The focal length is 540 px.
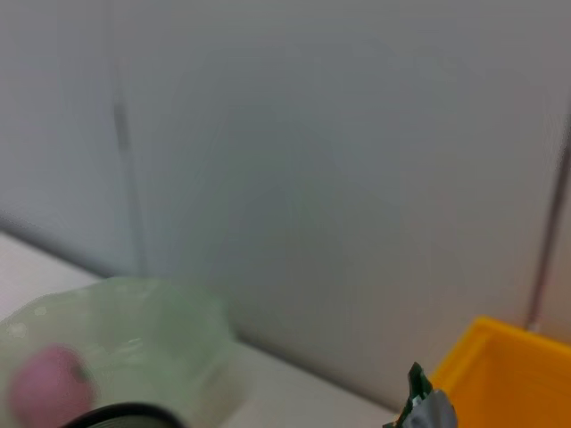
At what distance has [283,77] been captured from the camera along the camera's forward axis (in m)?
0.391

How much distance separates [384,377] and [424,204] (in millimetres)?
161

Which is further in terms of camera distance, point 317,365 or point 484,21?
point 317,365

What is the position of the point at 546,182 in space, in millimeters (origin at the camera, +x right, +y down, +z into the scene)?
(145, -19, 310)

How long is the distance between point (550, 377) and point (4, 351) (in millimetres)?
420

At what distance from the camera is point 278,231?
0.450 m

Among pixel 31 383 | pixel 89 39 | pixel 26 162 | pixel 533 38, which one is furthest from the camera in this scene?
pixel 26 162

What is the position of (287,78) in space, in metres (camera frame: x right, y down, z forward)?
(-0.003, -0.099, 0.390)

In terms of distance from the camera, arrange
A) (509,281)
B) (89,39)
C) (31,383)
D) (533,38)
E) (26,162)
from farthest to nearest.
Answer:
(26,162)
(89,39)
(31,383)
(509,281)
(533,38)

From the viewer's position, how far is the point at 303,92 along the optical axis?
0.386 meters

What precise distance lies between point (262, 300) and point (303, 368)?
0.235 feet

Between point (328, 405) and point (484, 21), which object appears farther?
point (328, 405)

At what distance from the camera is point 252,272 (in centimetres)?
49.0

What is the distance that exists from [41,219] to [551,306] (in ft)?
2.017

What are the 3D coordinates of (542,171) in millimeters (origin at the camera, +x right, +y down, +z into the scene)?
(142, -25, 309)

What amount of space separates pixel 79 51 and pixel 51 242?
289 mm

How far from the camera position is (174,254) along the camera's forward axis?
1.817 feet

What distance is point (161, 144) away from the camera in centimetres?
50.4

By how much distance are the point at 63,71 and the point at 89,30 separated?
2.80 inches

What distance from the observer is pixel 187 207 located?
513 mm

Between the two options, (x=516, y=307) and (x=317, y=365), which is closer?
(x=516, y=307)

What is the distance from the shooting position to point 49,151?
0.635 m

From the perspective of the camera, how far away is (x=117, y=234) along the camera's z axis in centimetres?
60.8
